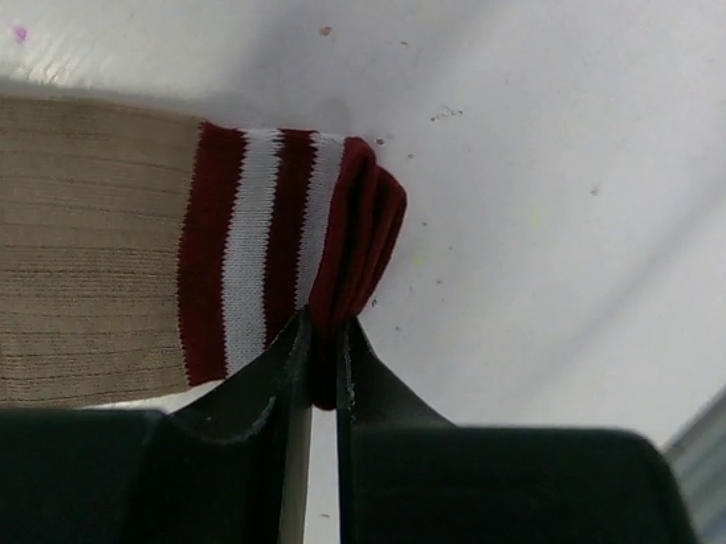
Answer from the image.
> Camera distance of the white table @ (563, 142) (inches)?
~6.3in
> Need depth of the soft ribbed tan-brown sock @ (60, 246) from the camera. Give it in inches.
~5.0in
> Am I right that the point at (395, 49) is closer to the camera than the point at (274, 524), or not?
No
